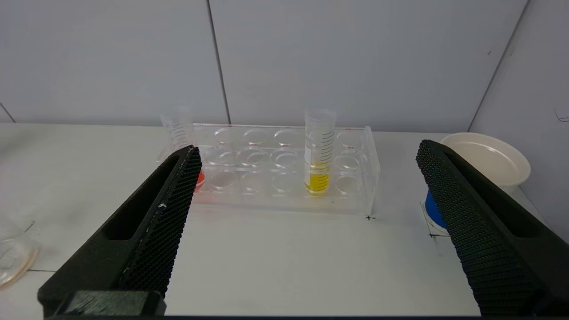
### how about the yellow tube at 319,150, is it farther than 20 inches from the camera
No

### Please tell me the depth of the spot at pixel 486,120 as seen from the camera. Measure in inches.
17.1 inches

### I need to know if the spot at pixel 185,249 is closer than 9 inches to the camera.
No

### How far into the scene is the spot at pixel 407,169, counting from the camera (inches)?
15.6 inches

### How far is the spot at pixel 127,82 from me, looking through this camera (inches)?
18.0 inches

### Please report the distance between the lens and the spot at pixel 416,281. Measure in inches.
10.9 inches

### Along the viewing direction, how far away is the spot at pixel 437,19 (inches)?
14.5 inches

